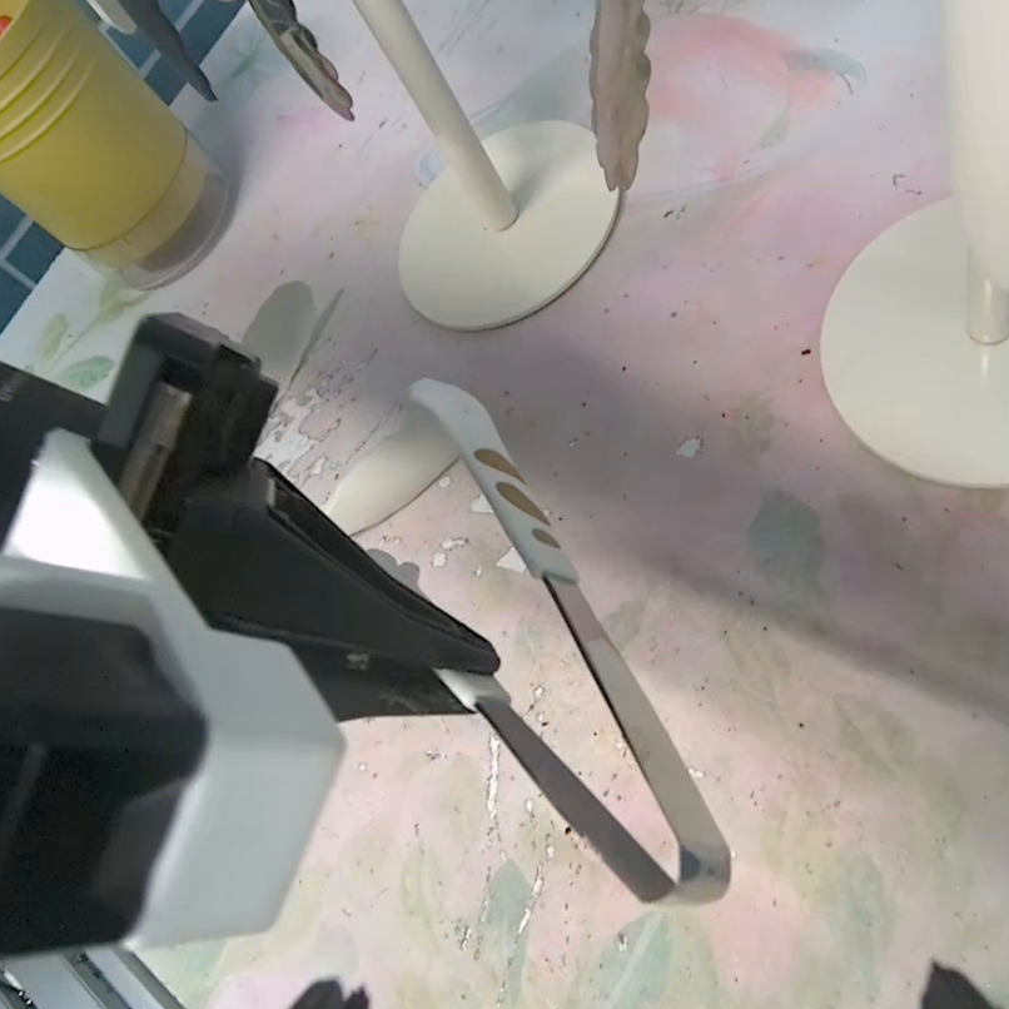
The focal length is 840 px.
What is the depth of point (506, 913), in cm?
33.6
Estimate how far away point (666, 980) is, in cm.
30.6
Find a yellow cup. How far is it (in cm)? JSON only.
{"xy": [44, 117], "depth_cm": 48.9}
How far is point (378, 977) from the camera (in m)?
0.344
